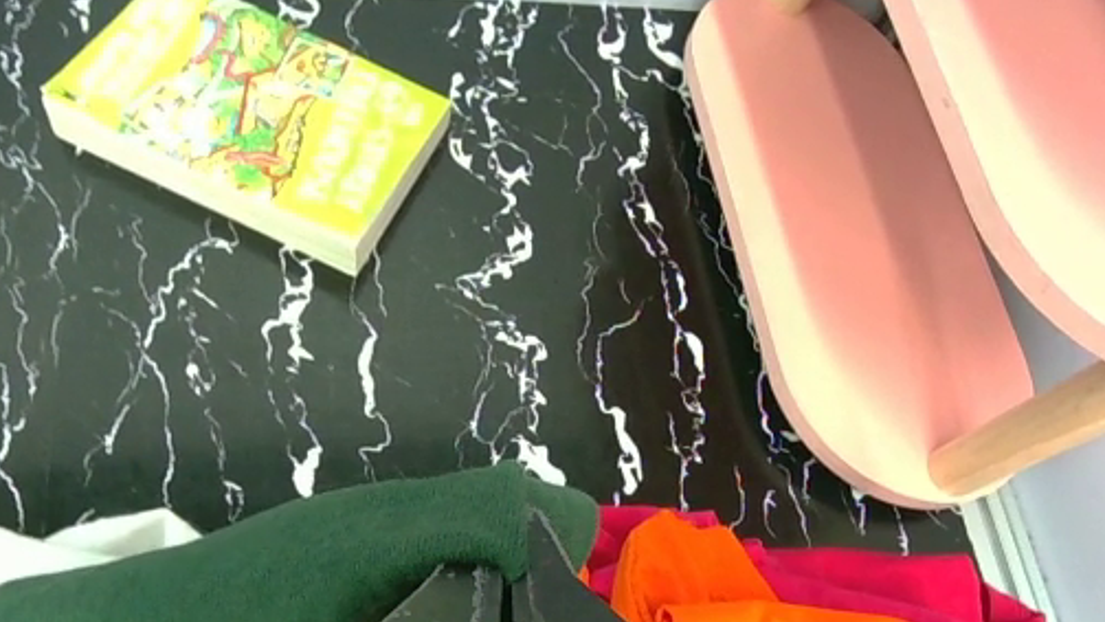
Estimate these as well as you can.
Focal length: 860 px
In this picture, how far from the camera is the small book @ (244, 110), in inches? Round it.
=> 20
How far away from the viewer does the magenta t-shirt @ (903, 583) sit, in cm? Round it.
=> 46
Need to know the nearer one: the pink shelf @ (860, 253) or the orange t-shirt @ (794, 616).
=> orange t-shirt
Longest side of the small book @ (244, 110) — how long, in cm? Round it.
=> 20
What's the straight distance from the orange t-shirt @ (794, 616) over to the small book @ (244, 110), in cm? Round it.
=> 40
